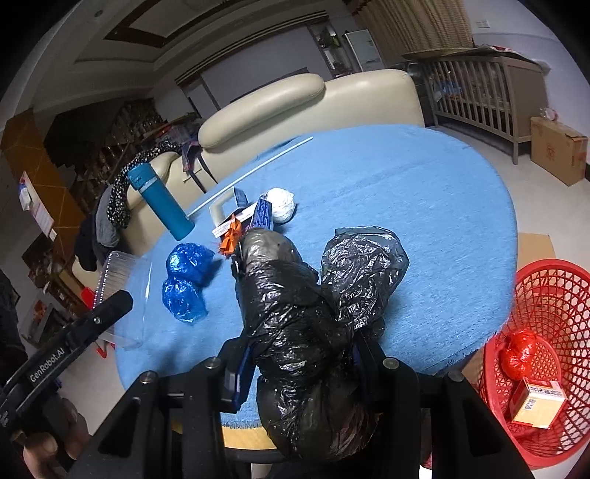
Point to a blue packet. column 263, row 214
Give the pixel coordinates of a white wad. column 282, row 201
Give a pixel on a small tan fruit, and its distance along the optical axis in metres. I can't find the small tan fruit in this picture.
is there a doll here Nope
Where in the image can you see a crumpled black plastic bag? column 313, row 317
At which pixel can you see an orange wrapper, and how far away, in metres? column 231, row 238, 0.334 metres
